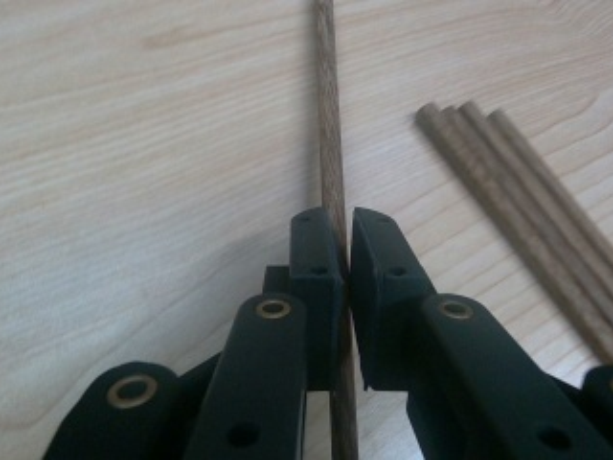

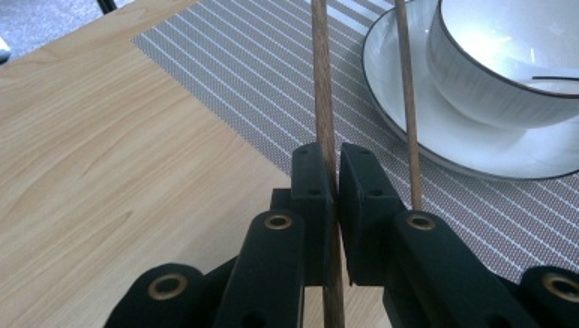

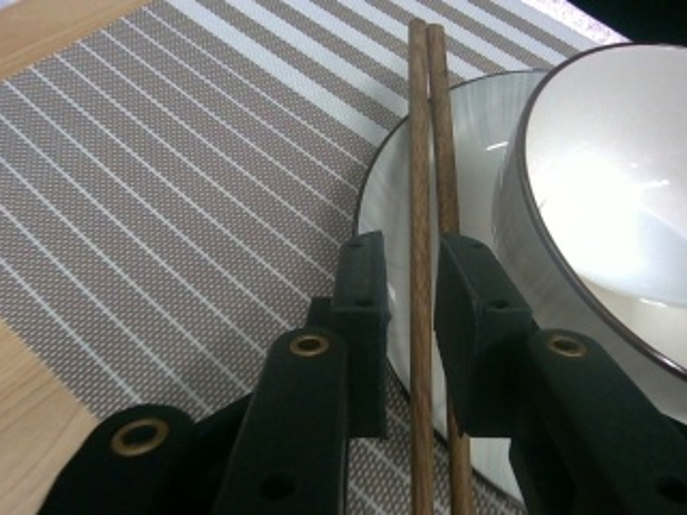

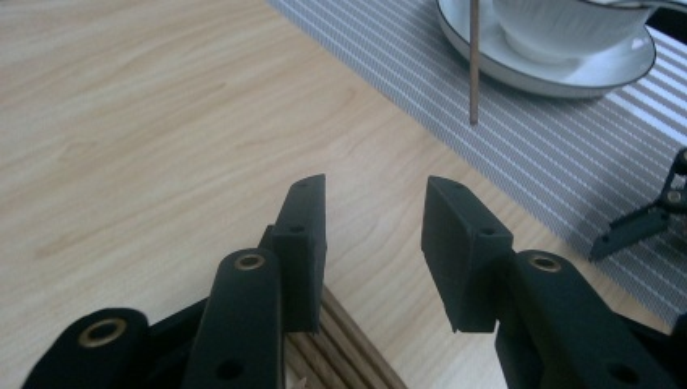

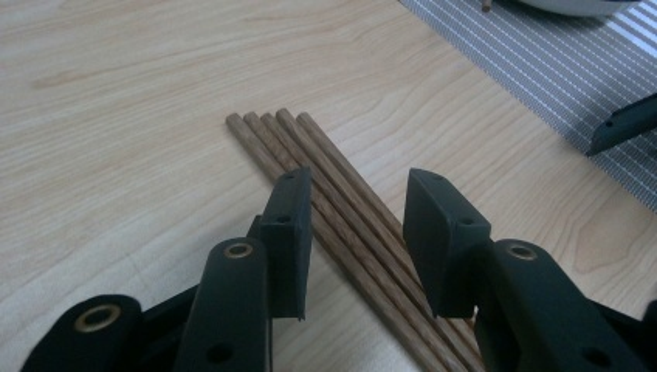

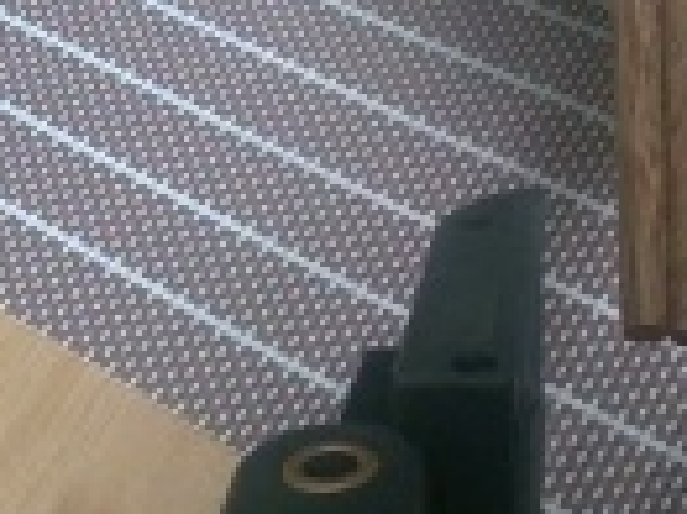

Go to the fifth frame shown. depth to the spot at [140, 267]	12.9 centimeters
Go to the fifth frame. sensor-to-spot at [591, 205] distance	17.9 centimeters
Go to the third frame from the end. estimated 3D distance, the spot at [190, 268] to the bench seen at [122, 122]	11.8 centimeters
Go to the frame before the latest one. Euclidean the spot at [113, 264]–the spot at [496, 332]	13.1 centimeters
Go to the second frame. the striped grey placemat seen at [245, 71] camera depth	26.9 centimeters
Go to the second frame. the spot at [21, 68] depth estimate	27.4 centimeters
